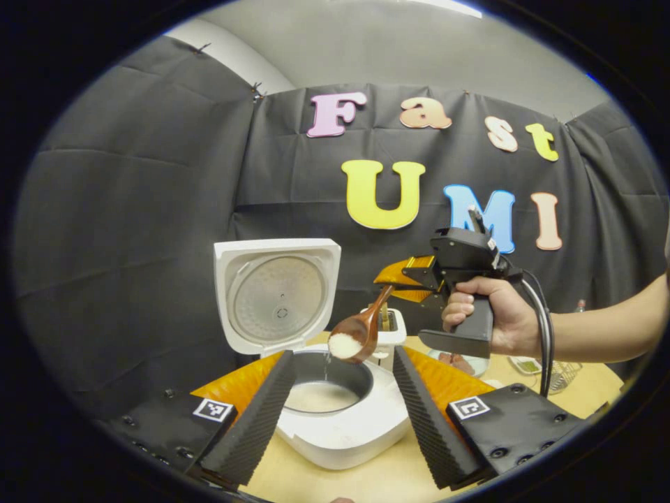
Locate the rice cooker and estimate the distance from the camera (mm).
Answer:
[340, 418], 255 mm

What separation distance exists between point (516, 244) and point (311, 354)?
0.96m

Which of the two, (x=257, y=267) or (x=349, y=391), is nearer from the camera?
(x=257, y=267)

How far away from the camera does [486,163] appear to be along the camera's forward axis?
0.76 metres

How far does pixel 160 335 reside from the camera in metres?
0.58

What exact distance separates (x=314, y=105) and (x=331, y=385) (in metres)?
1.30

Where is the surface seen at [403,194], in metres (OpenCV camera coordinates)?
(0.277, -0.263, 0.846)

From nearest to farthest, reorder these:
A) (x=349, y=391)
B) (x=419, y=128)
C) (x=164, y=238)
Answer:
(x=349, y=391) < (x=164, y=238) < (x=419, y=128)

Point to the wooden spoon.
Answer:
[357,335]

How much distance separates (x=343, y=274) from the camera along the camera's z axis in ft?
2.98

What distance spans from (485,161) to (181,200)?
1284mm

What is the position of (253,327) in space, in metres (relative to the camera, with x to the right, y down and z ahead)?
(-0.154, 0.161, 0.377)

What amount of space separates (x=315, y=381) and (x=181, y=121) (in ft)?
3.66

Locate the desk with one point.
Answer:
(382, 474)

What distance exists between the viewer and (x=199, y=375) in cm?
69.5

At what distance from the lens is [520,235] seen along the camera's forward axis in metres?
0.74

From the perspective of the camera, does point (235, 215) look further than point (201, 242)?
Yes

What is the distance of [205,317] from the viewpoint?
0.78m

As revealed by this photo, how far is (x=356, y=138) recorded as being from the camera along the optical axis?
88.4 cm

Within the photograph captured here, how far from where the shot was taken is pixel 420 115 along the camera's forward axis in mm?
811
